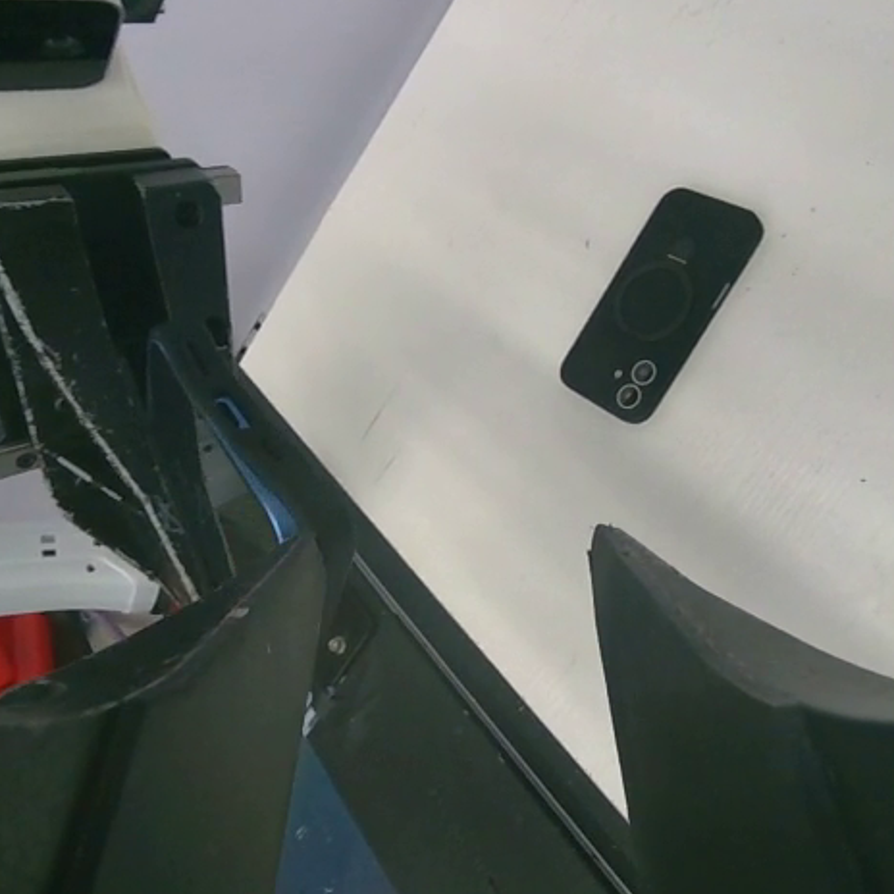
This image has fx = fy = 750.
Operator: Tell the distance of the fingers tips to the phone at pixel (698, 241). Round it. Answer in a sentence.
Robot: Measured from the fingertips, the phone at pixel (698, 241) is 15 inches away.
